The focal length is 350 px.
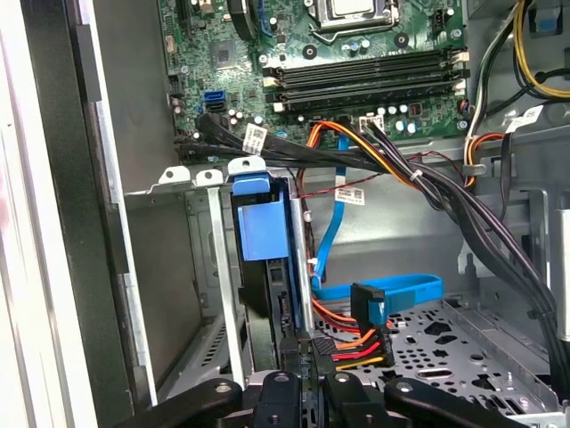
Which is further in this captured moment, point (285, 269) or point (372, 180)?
point (372, 180)

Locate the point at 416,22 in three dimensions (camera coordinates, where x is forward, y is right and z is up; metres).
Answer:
(0.286, 0.109, 0.161)

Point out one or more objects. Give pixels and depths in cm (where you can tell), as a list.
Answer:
- motherboard (357, 71): 28.7 cm
- blue data cable (392, 291)
- metal drive cage (215, 267)
- disk (264, 232): 16.7 cm

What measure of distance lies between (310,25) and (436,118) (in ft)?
0.427

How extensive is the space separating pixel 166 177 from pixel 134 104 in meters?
0.096

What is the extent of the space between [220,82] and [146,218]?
13.6cm

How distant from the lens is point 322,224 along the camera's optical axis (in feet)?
1.069

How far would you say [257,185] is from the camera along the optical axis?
0.160 metres

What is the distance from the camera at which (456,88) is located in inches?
10.80

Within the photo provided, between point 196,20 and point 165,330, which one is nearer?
point 165,330

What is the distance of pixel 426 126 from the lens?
29.4cm

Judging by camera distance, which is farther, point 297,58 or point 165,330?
point 297,58

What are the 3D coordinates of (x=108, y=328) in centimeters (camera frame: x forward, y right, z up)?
(15.7, -7.9, -4.9)

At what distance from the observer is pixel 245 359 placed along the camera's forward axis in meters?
0.180

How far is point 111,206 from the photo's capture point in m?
0.157

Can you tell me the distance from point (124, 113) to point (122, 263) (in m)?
0.104

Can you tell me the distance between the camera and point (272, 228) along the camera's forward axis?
0.548 ft

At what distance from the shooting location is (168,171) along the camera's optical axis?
16.7cm
